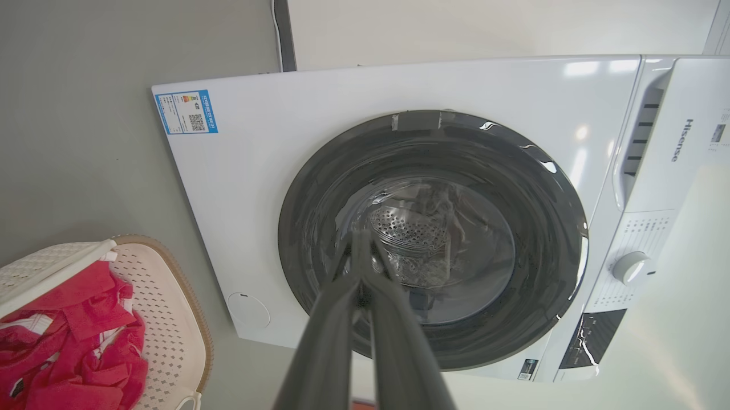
Which is the more faraway one, pixel (195, 156) or pixel (62, 384)? Pixel (195, 156).
Is the camera closer to pixel (259, 319) than to pixel (88, 169)? Reply YES or NO. NO.
How far is pixel (195, 156) away from pixel (88, 169)? Approximately 140 mm.
